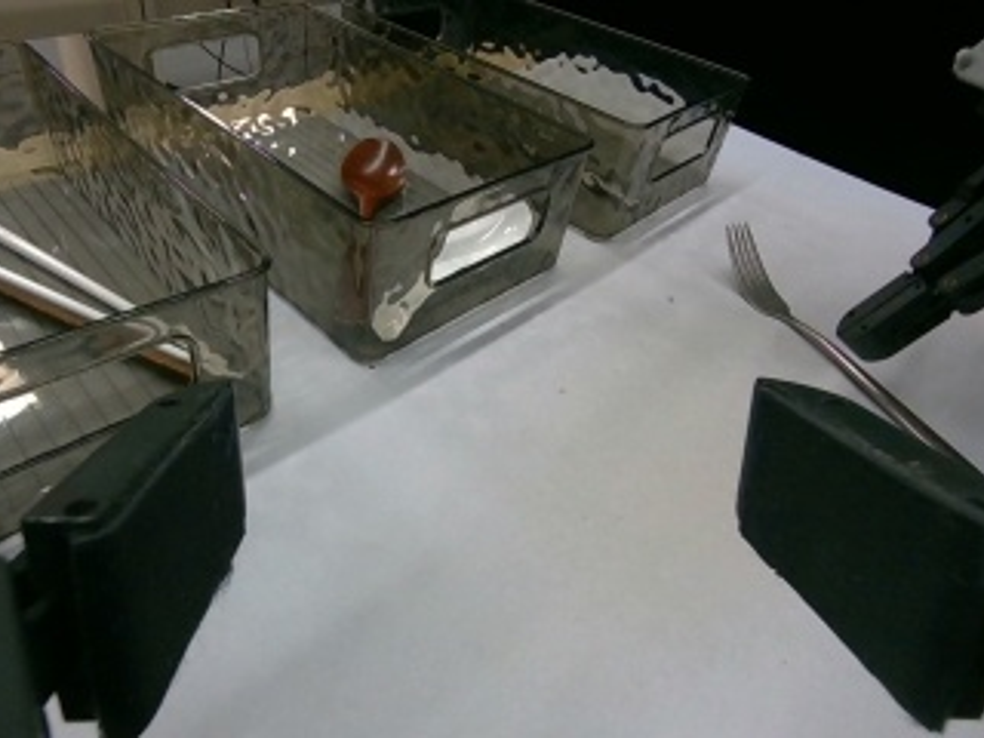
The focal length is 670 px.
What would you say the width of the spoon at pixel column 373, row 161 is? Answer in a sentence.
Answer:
A grasp on the spoon at pixel column 373, row 161 requires a jaw opening of about 3.8 cm.
